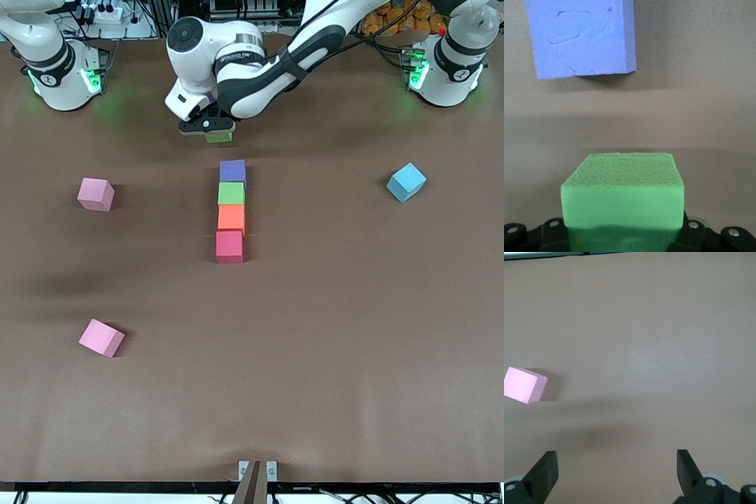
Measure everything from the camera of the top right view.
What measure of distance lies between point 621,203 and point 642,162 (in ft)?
0.130

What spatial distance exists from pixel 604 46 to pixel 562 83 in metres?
0.087

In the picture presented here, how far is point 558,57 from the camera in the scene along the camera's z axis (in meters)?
0.140

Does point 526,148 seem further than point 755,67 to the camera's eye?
Yes

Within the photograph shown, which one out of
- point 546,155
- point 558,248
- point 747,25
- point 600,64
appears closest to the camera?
point 558,248

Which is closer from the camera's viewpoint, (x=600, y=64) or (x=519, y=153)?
(x=600, y=64)

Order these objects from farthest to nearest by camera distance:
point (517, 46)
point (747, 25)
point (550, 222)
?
1. point (517, 46)
2. point (747, 25)
3. point (550, 222)

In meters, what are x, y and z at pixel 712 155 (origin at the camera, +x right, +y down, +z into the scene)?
(0.082, 0.030, 0.206)

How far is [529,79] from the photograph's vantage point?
0.210 metres

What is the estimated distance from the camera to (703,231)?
0.348 feet

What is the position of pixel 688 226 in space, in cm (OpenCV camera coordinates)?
(3.1, 5.3, 10.9)

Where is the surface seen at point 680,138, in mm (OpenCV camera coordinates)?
(50, 12, 205)

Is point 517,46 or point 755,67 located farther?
point 517,46

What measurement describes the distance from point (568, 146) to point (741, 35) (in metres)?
0.191

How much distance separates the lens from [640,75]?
0.639 ft

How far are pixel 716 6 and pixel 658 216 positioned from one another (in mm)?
169

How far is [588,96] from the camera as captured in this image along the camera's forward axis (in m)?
0.206

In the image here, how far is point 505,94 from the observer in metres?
0.217

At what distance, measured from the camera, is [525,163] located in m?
0.236

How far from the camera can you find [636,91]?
0.199 metres

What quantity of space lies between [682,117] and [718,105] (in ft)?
0.115

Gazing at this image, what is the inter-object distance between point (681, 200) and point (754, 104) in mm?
137

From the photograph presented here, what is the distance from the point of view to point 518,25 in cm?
19.8
